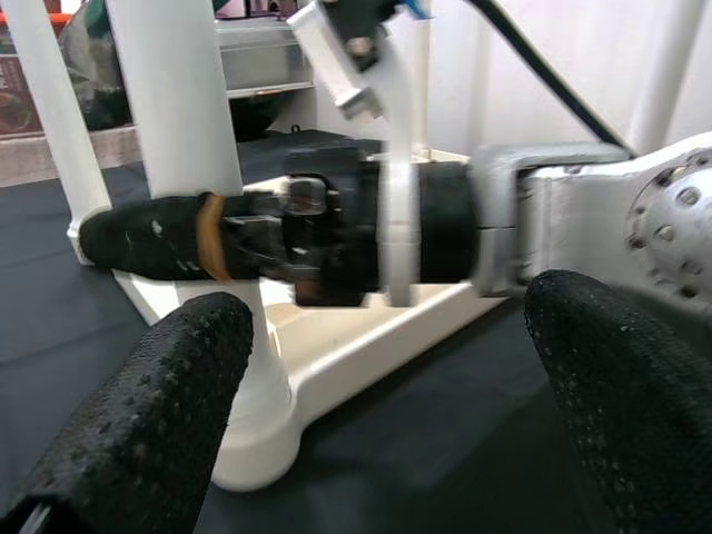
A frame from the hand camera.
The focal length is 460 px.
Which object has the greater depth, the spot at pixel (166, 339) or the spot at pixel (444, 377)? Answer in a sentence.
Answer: My answer is the spot at pixel (444, 377).
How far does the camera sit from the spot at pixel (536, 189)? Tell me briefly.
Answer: Roughly 14.5 cm.
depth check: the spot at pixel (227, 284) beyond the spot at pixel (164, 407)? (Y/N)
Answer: Y.
